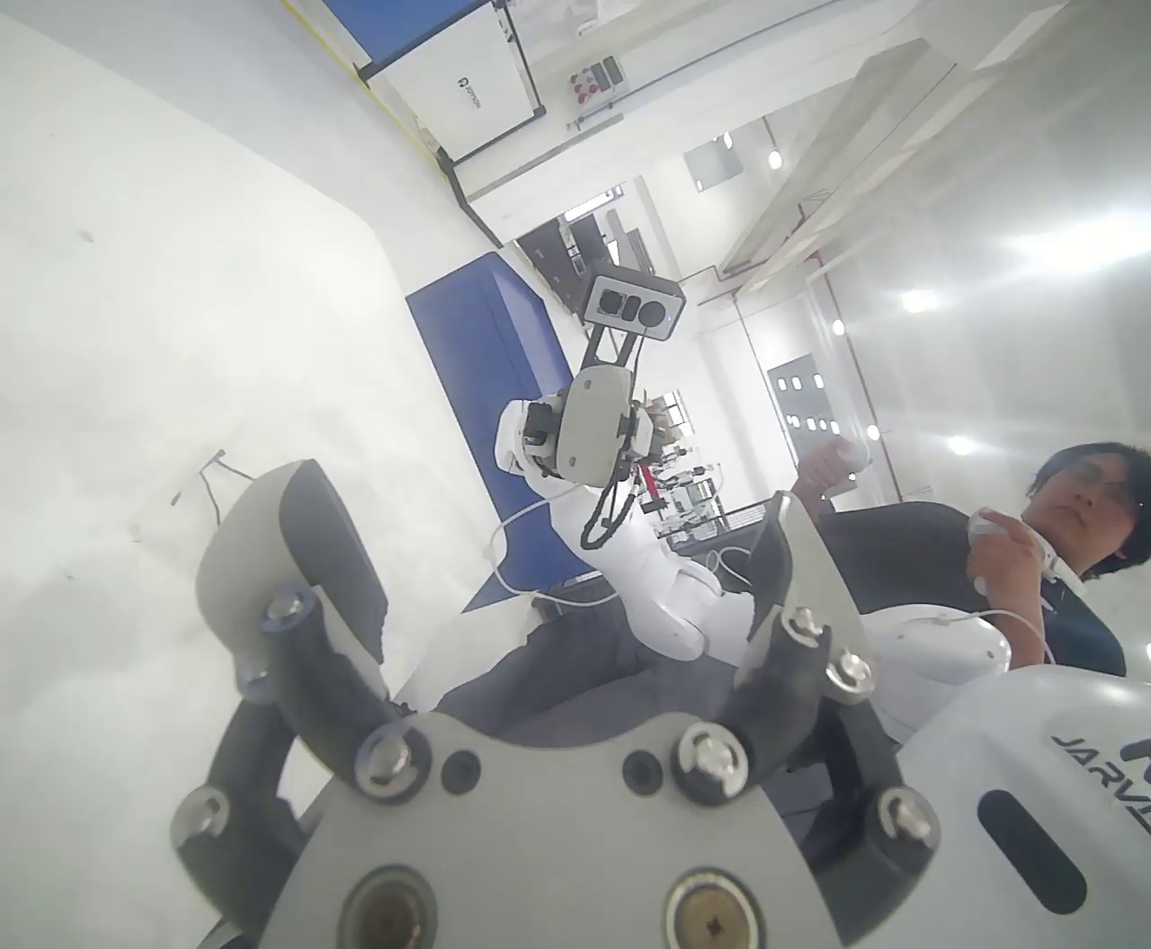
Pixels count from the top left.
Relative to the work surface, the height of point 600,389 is 28.1 cm.
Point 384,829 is 24.8 cm above the work surface.
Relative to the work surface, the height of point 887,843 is 30.7 cm.
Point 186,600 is 0.0 cm above the work surface.
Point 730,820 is 28.8 cm above the work surface.
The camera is 29.6 cm above the work surface.
